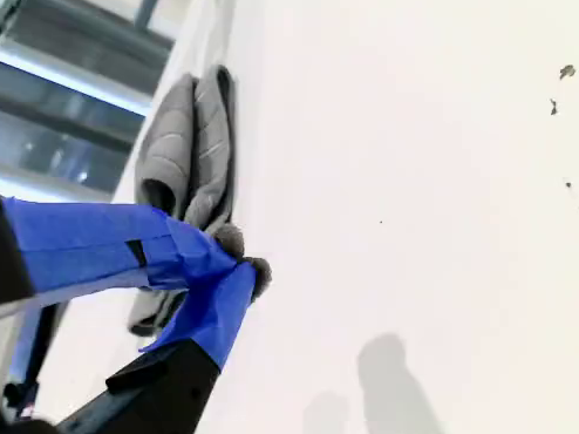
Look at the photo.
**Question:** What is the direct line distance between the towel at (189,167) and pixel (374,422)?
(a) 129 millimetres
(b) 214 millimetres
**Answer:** (b)

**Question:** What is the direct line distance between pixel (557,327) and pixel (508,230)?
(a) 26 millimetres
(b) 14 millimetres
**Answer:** (a)

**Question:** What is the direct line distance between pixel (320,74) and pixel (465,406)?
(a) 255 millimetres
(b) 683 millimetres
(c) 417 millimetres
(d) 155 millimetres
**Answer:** (d)

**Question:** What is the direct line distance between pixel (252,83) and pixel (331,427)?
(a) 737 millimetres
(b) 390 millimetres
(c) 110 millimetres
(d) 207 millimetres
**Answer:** (d)

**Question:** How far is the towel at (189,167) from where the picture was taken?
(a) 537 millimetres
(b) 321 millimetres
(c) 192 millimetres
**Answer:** (b)

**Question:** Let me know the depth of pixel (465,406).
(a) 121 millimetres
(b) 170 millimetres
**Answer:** (a)

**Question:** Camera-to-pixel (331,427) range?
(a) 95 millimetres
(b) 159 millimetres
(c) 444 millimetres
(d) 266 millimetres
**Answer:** (b)

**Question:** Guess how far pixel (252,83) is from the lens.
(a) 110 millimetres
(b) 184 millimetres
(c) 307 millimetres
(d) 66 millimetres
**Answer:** (c)

